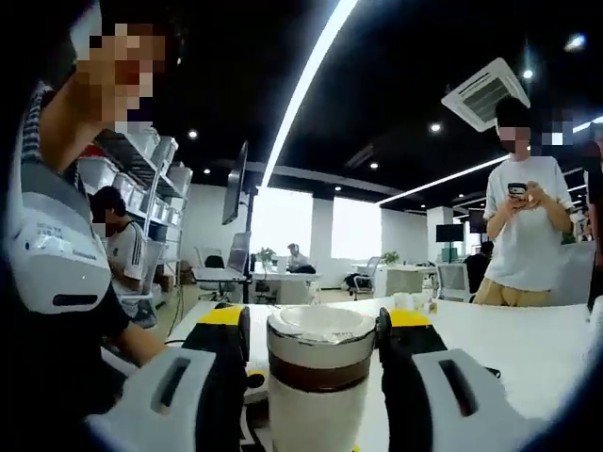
### What distance separates the spot at x=364, y=151 from the camera? A rough figure will do.
The spot at x=364, y=151 appears at a camera distance of 3.4 metres.

### How far from the camera would you say the spot at x=406, y=257 is? A rough figure will do.
In this image, the depth of the spot at x=406, y=257 is roughly 5.0 metres.

### Of the two, the spot at x=290, y=329 and the spot at x=446, y=116, which is closest to the camera?
In the depth comparison of the spot at x=290, y=329 and the spot at x=446, y=116, the closer one is the spot at x=290, y=329.

### How far into the scene is the spot at x=420, y=153, counting from the camera? A rough figure will do.
The spot at x=420, y=153 appears at a camera distance of 3.1 metres.

### What depth does the camera see the spot at x=284, y=97 at? A rough figure will do.
As far as I can tell, the spot at x=284, y=97 is 2.3 metres from the camera.

### What depth would a depth sensor at the camera report for the spot at x=317, y=75? A rough figure will do.
Relative to the camera, the spot at x=317, y=75 sits at a depth of 1.9 metres.

